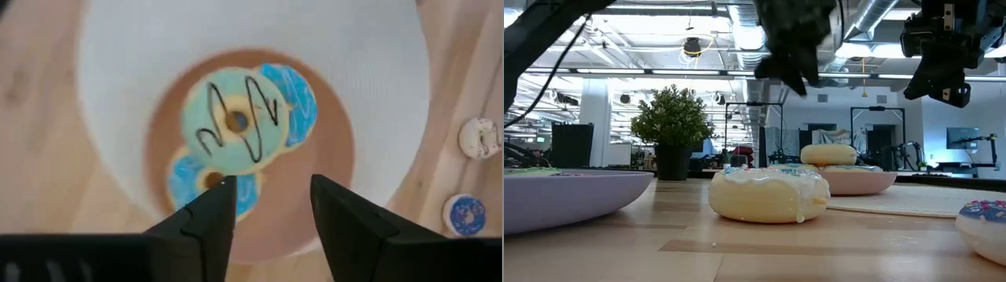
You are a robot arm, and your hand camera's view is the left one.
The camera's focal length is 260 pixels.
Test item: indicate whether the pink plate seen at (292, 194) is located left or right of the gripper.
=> Right.
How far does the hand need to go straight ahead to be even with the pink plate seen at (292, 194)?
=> 0.122 meters.
